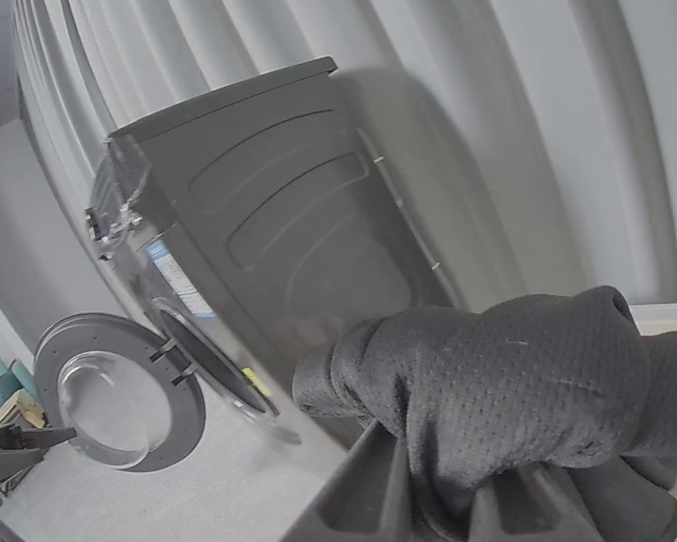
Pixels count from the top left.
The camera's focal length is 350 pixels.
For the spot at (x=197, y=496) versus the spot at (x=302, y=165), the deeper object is the spot at (x=197, y=496).
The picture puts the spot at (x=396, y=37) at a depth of 585mm.
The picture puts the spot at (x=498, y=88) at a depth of 530mm.
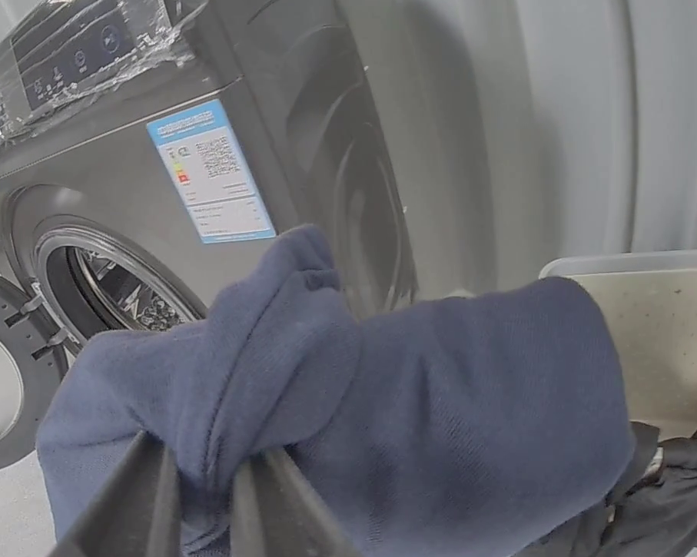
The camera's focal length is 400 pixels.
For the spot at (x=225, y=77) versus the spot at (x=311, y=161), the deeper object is the spot at (x=311, y=161).
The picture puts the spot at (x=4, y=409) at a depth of 516mm.
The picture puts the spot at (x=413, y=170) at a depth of 769mm.
